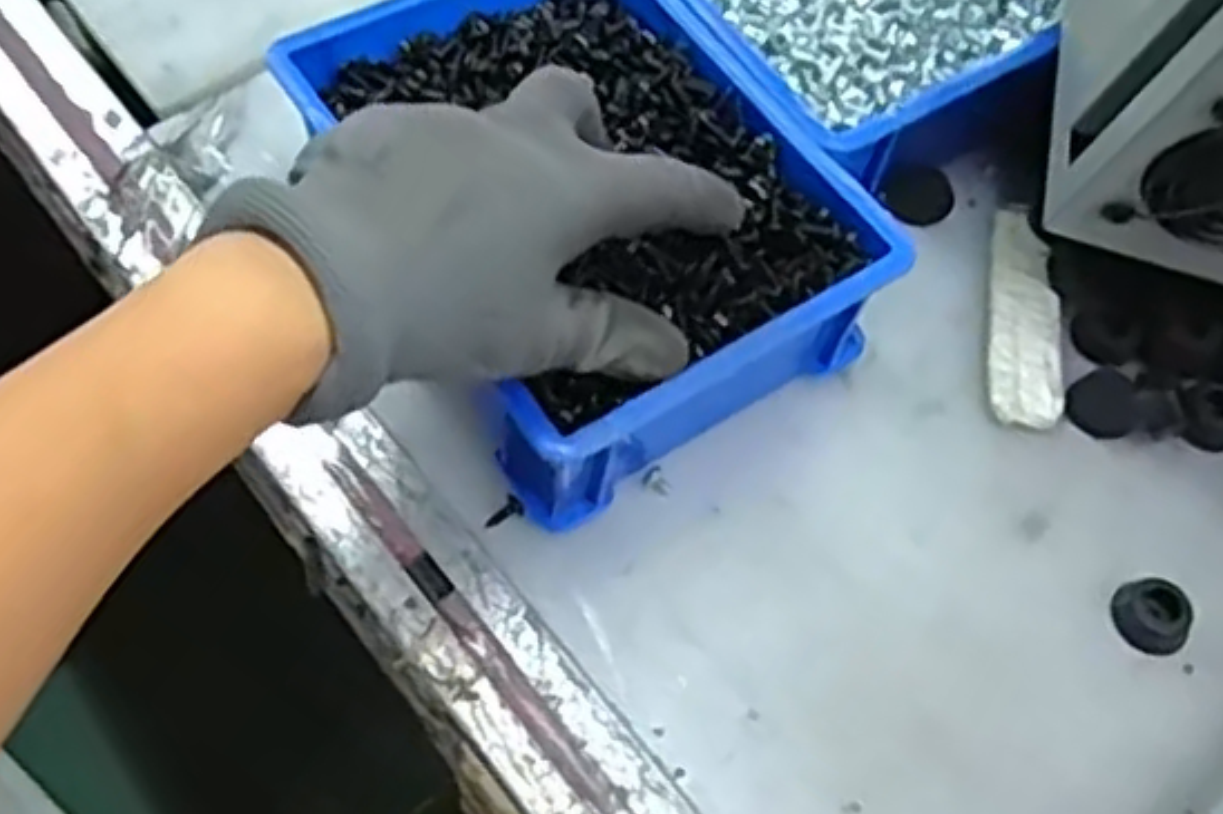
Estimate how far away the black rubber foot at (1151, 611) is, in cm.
40.8
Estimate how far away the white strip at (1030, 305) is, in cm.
47.3
